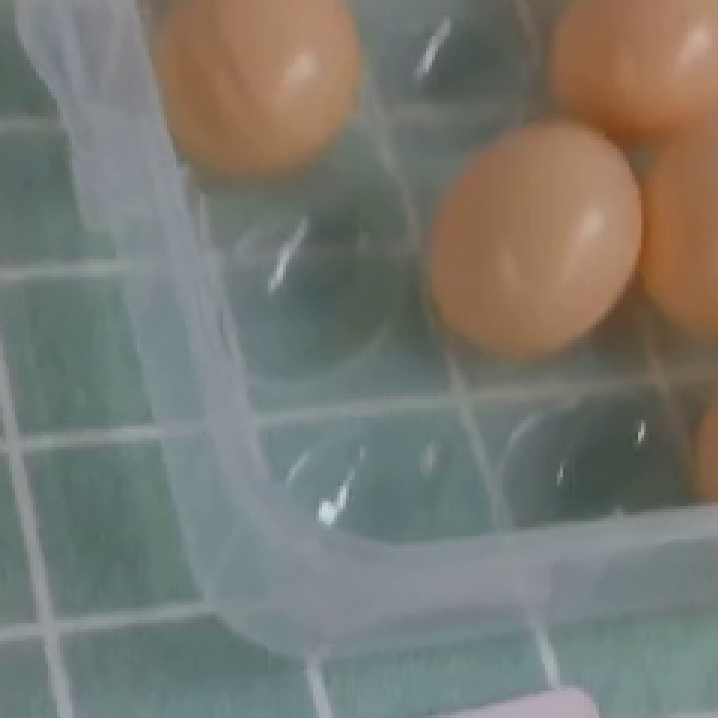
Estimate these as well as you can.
The depth of the egg at (537, 224) is 14.6in.
The egg at (537, 224) is approximately 1.7in in width.
